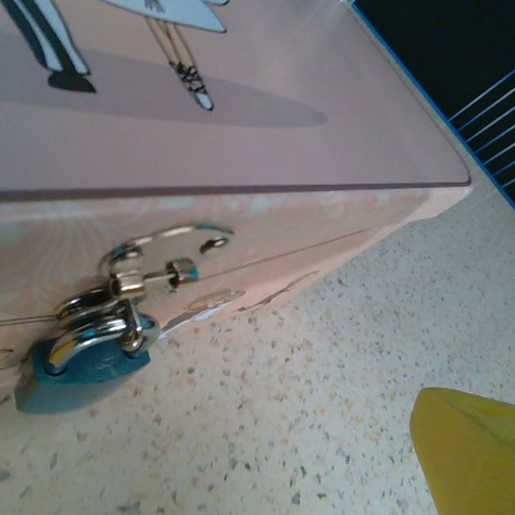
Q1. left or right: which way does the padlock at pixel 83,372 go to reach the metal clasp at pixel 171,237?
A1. right

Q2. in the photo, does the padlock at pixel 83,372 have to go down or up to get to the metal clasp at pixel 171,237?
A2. up

